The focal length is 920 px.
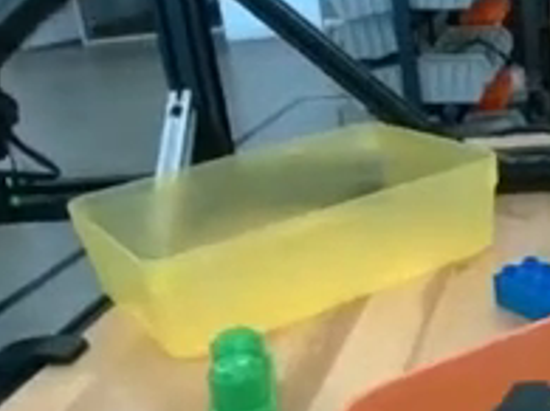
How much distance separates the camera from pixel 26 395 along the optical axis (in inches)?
21.40

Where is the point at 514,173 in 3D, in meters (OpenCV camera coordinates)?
(0.197, -0.027, 0.728)

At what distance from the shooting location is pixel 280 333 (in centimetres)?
55.9

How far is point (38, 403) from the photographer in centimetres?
53.3

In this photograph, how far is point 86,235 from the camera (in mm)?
651

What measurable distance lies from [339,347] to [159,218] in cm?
21.5

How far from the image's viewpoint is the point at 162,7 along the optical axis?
2.560 ft

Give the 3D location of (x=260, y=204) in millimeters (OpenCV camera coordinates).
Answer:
(-8, 0, 716)

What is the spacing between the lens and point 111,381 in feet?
1.779

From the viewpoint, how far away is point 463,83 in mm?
2937

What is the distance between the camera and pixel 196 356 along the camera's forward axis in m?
0.549

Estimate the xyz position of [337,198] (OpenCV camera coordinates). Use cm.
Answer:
(5.2, -0.5, 73.4)

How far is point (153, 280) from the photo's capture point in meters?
0.527
